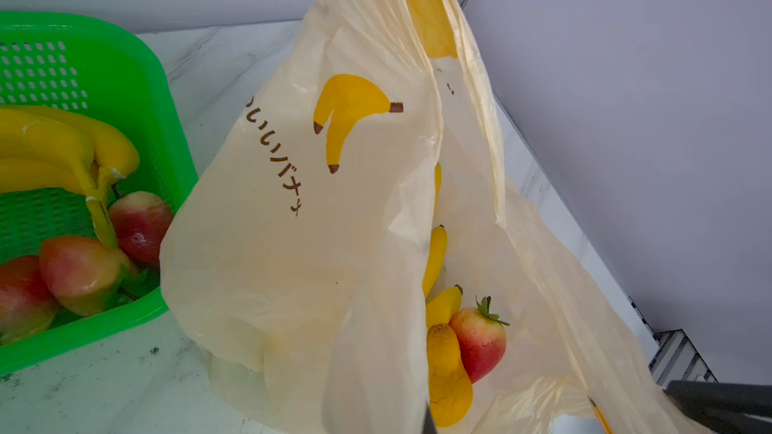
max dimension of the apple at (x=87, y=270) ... 6.7 centimetres
